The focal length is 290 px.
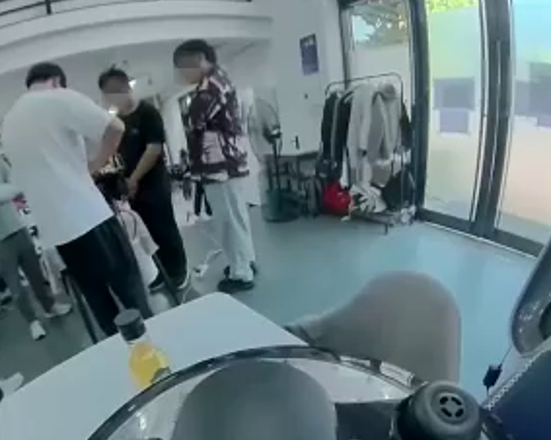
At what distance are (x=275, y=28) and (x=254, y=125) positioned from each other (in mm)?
1665

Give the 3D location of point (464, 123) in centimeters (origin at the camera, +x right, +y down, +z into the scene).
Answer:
(210.4, -116.9, 314.3)

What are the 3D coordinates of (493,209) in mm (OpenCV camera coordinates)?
(2458, -238, 3046)

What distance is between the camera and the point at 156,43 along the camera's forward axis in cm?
405.1

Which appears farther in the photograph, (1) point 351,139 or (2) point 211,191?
(1) point 351,139

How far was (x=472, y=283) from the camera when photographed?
2366 millimetres

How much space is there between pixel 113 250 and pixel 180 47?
1.56 meters

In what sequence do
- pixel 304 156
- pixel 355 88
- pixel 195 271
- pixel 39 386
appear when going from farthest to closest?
pixel 304 156, pixel 355 88, pixel 195 271, pixel 39 386

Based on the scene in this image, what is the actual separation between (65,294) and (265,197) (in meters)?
3.16

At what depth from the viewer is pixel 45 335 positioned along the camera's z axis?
2.04 metres

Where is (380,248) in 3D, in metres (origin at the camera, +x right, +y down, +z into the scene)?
(1.154, 0.279, 3.182)

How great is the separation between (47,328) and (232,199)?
2.10 m

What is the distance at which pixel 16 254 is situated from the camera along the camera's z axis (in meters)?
2.04

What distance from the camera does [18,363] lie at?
1.70 metres

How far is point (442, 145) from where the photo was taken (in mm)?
3430

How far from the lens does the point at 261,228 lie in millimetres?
4140

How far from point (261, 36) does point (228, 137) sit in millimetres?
3483

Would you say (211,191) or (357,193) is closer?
(211,191)

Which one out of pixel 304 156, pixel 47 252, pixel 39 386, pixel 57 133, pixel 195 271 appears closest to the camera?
pixel 39 386

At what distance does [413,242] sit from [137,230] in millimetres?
2873

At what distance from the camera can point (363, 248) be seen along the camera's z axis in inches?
127.28

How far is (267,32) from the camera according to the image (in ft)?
15.54

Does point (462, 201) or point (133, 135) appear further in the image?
point (462, 201)
